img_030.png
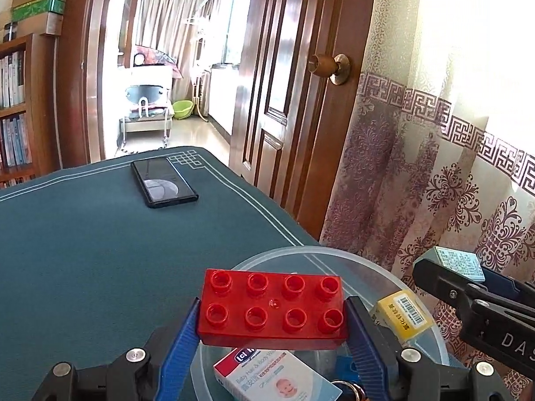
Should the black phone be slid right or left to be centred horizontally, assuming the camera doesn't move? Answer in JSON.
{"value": "right"}
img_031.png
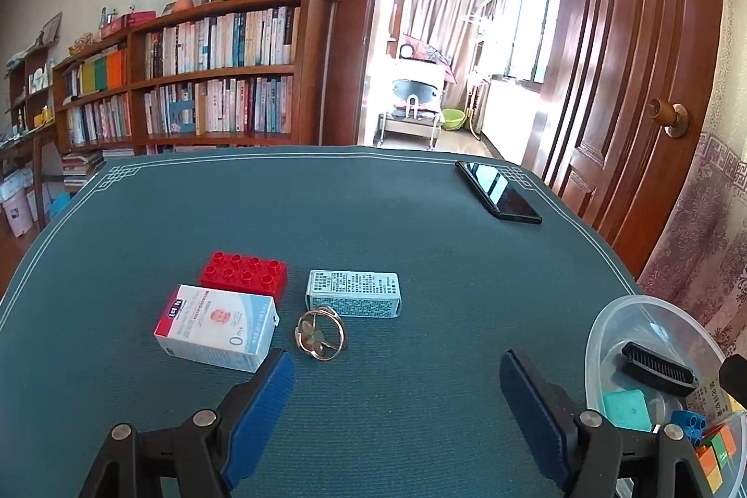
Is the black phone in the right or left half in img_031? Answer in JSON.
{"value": "right"}
